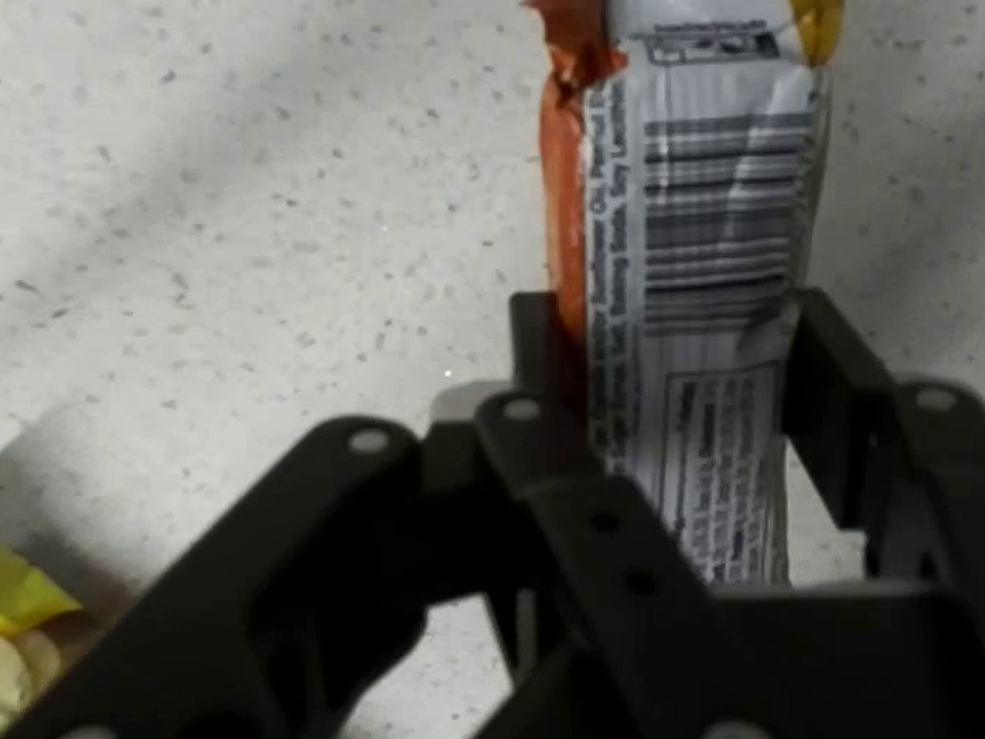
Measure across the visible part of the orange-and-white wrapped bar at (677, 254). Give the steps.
Actual size: about 3.7 cm
Edges: (547, 241), (806, 267)
Size in pixels = sqrt((806 - 547)^2 + (267 - 241)^2) = 260 px
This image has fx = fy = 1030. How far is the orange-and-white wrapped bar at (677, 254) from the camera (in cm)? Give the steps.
Depth = focal length * actual size / size in pixels = 1030 * 3.7 / 260 = 14.7 cm
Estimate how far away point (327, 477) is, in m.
0.112
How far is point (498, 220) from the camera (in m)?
0.234
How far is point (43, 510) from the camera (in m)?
0.245
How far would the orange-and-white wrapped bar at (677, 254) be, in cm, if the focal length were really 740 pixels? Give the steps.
Depth = focal length * actual size / size in pixels = 740 * 3.7 / 260 = 10.5 cm
